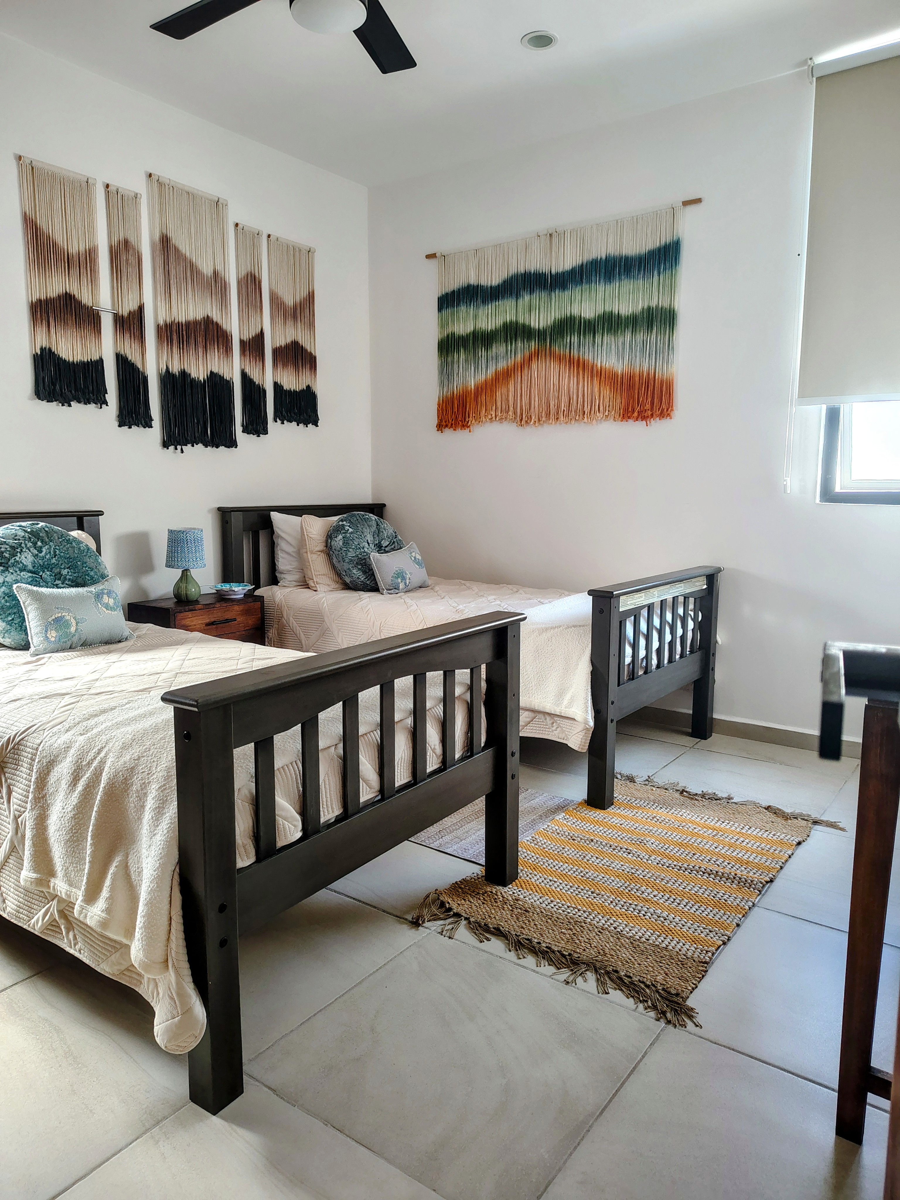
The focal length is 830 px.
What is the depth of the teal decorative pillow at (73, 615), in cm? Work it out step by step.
Edge pixels: (25, 620), (121, 603)
True size ≈ 29.7 cm
Size in the image = sqrt((121 - 25)^2 + (620 - 603)^2) = 97 px
Distance from the camera = focal length * true size / size in the image = 830 * 29.7 / 97 = 254.1 cm
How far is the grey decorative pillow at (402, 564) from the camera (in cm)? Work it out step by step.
Edge pixels: (375, 576), (423, 563)
True size ≈ 24.1 cm
Size in the image = sqrt((423 - 375)^2 + (576 - 563)^2) = 50 px
Distance from the camera = focal length * true size / size in the image = 830 * 24.1 / 50 = 400.1 cm
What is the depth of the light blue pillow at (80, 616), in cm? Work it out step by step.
Edge pixels: (25, 619), (121, 603)
True size ≈ 29.6 cm
Size in the image = sqrt((121 - 25)^2 + (619 - 603)^2) = 97 px
Distance from the camera = focal length * true size / size in the image = 830 * 29.6 / 97 = 253.3 cm
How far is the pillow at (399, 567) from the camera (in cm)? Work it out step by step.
Edge pixels: (375, 576), (423, 563)
True size ≈ 24.1 cm
Size in the image = sqrt((423 - 375)^2 + (576 - 563)^2) = 50 px
Distance from the camera = focal length * true size / size in the image = 830 * 24.1 / 50 = 400.1 cm
